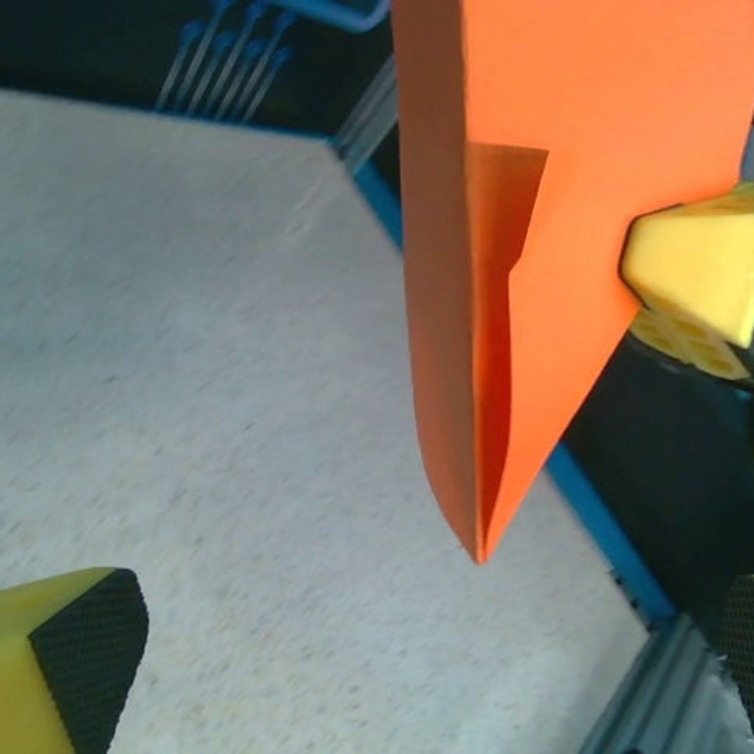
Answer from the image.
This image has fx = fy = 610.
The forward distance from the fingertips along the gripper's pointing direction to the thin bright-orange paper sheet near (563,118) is 7.7 centimeters.
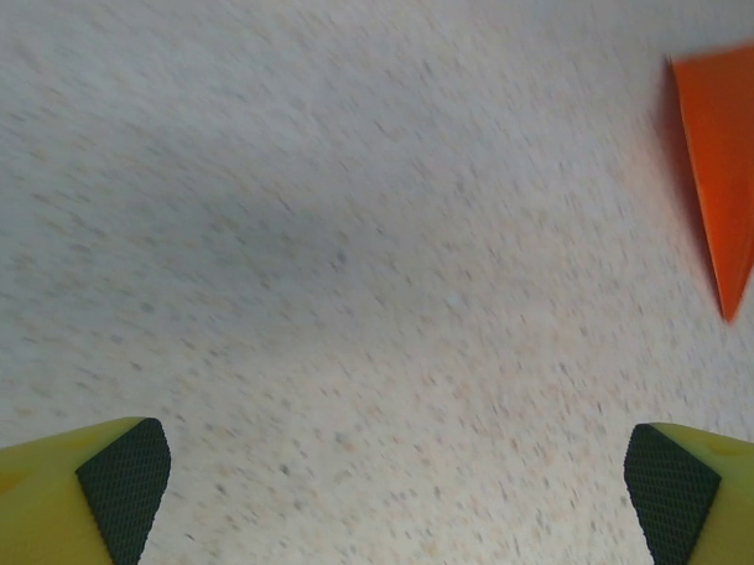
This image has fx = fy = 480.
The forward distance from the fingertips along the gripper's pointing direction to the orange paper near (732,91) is 27.3 centimeters.
